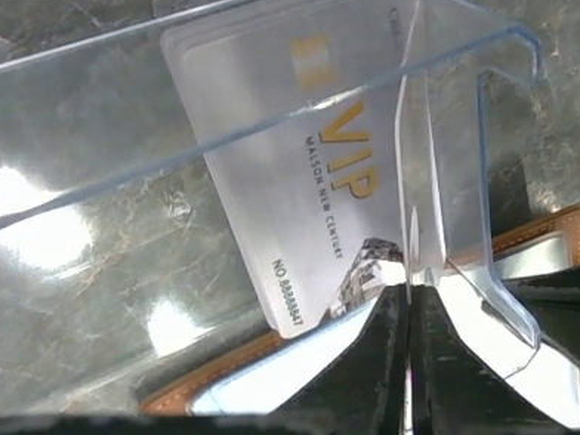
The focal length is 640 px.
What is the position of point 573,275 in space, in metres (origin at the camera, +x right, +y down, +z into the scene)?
(0.077, 0.016, 0.164)

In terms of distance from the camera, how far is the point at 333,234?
0.605 feet

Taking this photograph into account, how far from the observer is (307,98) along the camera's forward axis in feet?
0.543

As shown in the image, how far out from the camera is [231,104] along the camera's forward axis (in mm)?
162

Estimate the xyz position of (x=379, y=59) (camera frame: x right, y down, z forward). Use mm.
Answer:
(24, -41, 168)

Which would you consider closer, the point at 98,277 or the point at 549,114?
the point at 98,277

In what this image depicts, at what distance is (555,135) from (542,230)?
0.114 ft

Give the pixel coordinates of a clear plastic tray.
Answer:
(77, 142)

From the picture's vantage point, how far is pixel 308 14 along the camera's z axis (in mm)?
157

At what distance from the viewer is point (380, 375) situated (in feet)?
0.297

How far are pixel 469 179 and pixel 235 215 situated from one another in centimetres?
7.5

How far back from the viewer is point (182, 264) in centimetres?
18.5

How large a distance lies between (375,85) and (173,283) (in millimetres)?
78

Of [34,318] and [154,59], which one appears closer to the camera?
[154,59]

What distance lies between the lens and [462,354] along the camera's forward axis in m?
0.097

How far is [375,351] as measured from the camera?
3.95 inches

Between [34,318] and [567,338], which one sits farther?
[34,318]

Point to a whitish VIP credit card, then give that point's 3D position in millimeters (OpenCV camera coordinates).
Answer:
(299,172), at (3, -12, 174)
